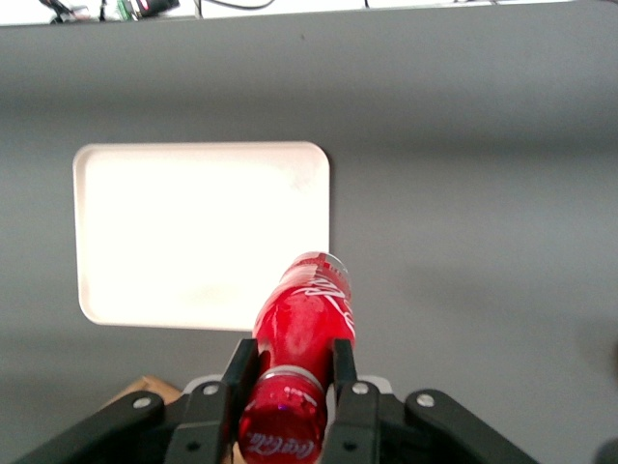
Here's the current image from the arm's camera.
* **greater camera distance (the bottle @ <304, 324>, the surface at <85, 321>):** the surface at <85, 321>
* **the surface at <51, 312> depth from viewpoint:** 56.9 centimetres
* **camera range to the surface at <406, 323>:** 53.0 centimetres
